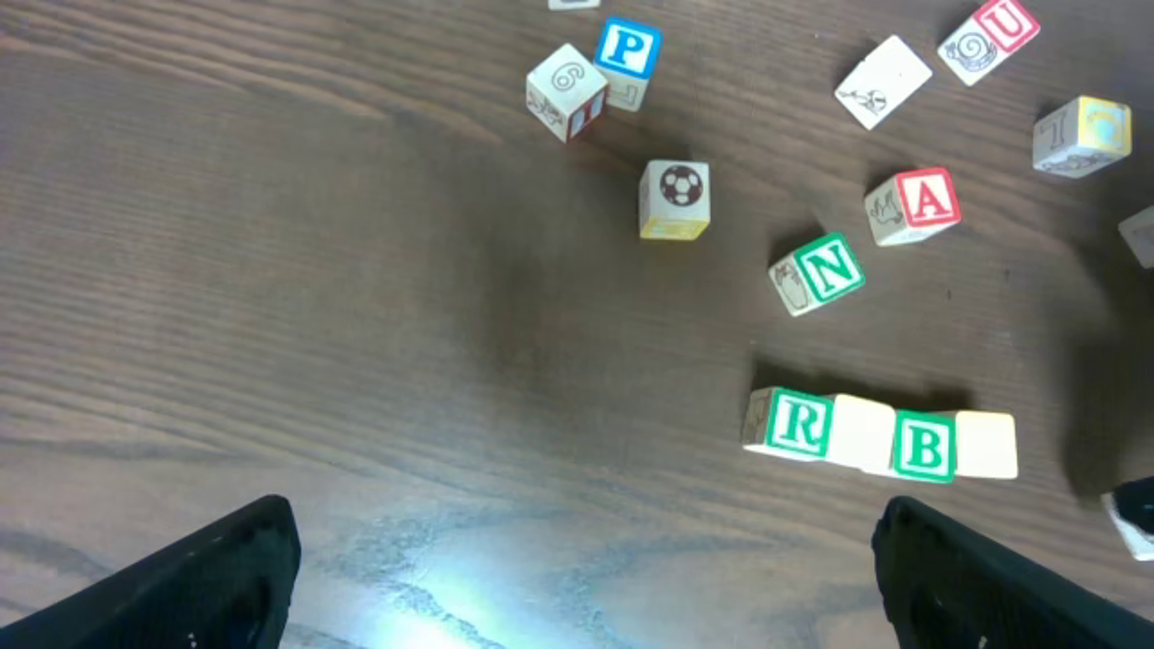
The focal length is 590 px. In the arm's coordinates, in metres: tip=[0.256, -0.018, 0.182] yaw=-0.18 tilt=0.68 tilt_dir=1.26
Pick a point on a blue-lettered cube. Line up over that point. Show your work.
Blue-lettered cube: at (631, 38)
Where the gripper would land: (536, 479)
Offset right in the image ≈ 0.040 m
Offset up in the image ≈ 0.219 m
Image right, in the arm's axes = (cos(yaw), sin(yaw)) = (cos(-0.18), sin(-0.18)) = (0.984, -0.179)
Image up, in the arm's axes = (-sin(yaw), cos(yaw)) = (0.179, 0.984)
Move = offset right × image right + offset up × image up = 0.040 × (0.984, -0.179) + 0.219 × (0.179, 0.984) = (0.079, 0.208) m
Target = tip + move = (0.256, -0.018) + (0.079, 0.208) = (0.335, 0.190) m
Distance to move = √(0.079² + 0.208²) = 0.222 m
Lined up before the move (within 0.02 m)? 0.222 ≥ 0.02, so no
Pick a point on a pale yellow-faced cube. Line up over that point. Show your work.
Pale yellow-faced cube: at (1084, 136)
Where the gripper would land: (536, 479)
Offset right in the image ≈ 0.284 m
Offset up in the image ≈ 0.180 m
Image right, in the arm's axes = (cos(yaw), sin(yaw)) = (cos(-0.18), sin(-0.18)) = (0.984, -0.179)
Image up, in the arm's axes = (-sin(yaw), cos(yaw)) = (0.179, 0.984)
Move = offset right × image right + offset up × image up = 0.284 × (0.984, -0.179) + 0.180 × (0.179, 0.984) = (0.312, 0.126) m
Target = tip + move = (0.256, -0.018) + (0.312, 0.126) = (0.568, 0.108) m
Distance to move = √(0.312² + 0.126²) = 0.336 m
Lined up before the move (within 0.02 m)? 0.336 ≥ 0.02, so no
